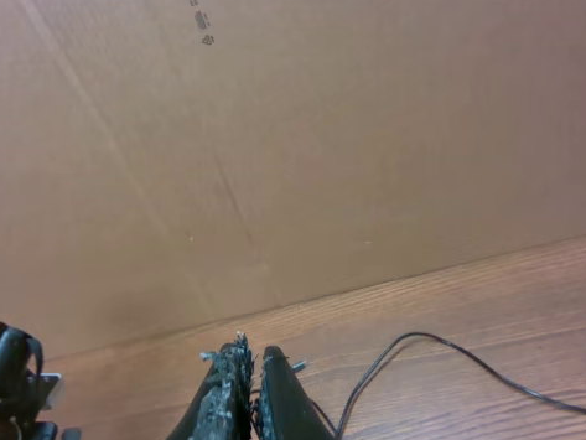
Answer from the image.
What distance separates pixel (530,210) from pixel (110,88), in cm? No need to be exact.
roughly 68 cm
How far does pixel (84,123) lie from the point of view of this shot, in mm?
roughly 533 mm
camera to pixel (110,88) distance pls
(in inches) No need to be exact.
roughly 20 in
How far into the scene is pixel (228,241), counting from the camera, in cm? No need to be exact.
roughly 69 cm
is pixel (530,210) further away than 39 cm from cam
yes
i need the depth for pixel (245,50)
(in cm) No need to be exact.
roughly 49 cm
